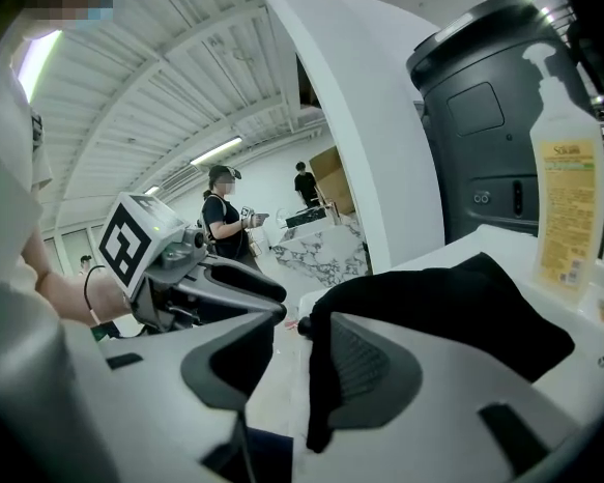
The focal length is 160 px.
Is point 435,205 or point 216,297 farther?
point 435,205

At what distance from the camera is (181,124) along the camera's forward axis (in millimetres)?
1948

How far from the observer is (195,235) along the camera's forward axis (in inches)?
6.02

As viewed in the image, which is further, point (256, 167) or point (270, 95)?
point (256, 167)

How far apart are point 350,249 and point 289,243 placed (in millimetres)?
317

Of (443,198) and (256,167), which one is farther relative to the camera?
(256,167)

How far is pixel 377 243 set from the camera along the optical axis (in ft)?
1.794

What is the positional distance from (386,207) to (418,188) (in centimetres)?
12.9

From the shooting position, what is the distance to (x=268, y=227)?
4235mm

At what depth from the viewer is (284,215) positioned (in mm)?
4123

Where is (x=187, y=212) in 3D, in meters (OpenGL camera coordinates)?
(-3.375, 0.827, -3.933)

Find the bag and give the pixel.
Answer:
(453, 305)

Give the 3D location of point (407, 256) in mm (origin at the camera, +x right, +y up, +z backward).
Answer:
(358, -52, -473)

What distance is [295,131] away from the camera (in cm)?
340.3

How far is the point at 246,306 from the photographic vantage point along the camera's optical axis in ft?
0.387

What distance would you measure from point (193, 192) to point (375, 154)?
4.866 meters

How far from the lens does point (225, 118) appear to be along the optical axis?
2249mm

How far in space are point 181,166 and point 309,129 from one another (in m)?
3.446
